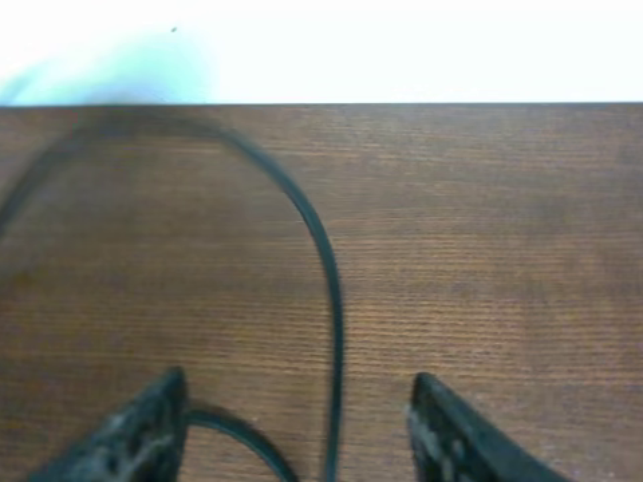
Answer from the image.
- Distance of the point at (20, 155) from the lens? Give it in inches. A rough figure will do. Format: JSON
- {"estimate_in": 10}
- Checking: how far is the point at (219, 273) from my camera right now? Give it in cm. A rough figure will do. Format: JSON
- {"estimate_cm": 21}
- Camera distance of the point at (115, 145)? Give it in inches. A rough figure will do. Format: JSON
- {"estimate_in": 10}
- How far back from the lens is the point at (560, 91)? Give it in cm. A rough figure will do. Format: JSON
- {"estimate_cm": 23}
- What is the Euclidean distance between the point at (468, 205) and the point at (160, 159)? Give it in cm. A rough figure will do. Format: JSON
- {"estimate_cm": 17}
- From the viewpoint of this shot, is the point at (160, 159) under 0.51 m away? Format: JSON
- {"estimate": true}
